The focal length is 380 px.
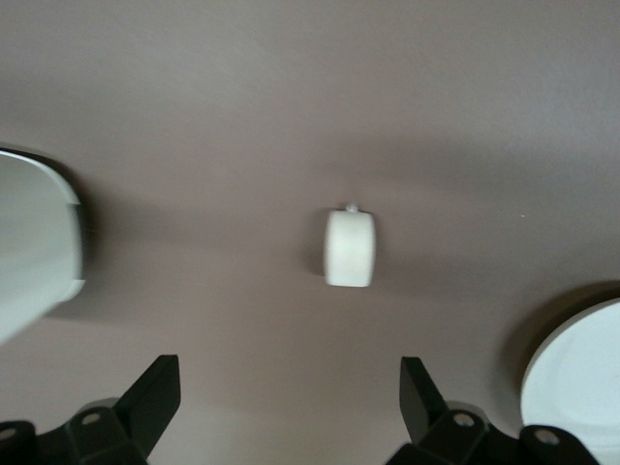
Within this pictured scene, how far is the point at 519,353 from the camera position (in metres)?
0.360

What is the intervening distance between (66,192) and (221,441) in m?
0.300

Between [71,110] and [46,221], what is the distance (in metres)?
0.092

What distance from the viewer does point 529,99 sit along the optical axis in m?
0.284

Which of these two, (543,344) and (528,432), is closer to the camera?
(528,432)

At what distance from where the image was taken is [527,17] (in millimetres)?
266

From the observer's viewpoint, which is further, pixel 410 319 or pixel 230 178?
pixel 410 319

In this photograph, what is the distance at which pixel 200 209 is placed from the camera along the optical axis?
1.058 ft

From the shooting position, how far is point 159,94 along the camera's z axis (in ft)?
0.958

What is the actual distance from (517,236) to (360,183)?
144 millimetres

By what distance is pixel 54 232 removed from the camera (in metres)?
0.288

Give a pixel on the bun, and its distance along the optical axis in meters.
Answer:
(349, 248), 0.291 meters

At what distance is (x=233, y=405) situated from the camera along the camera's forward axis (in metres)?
0.392

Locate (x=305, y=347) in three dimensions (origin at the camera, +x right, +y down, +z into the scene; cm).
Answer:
(-0.7, 10.8, 36.5)

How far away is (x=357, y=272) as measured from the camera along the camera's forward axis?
29.7 centimetres

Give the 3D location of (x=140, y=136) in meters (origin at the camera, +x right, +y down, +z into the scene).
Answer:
(-0.140, -0.082, 0.303)

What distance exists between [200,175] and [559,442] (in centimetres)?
28.8

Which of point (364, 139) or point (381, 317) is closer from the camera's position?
point (364, 139)
